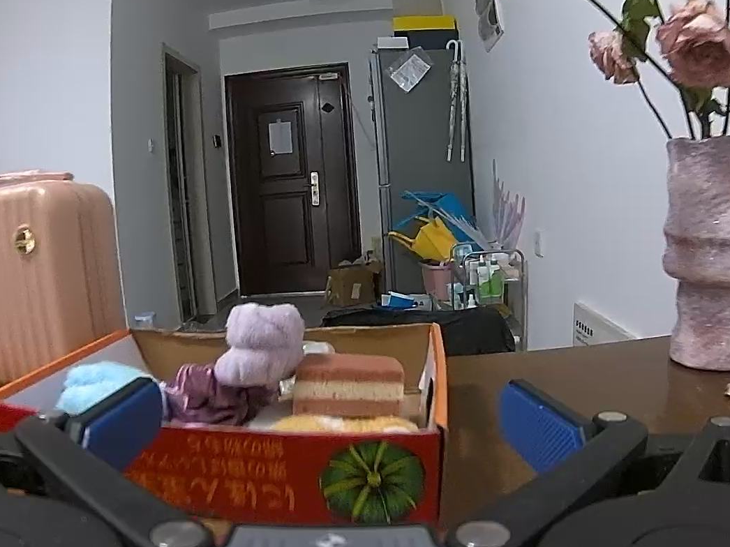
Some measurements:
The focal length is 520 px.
Of the vase and the pink ribbed case, which is a longer way from the camera? Return JSON.
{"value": "pink ribbed case"}

How wide does the lilac plush near (263,335) measure? Use mm. Return JSON.
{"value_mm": 47}

Distance, the purple satin scrunchie near (197,398) to the vase near (717,259)? Use mm. Return JSON.
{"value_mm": 481}

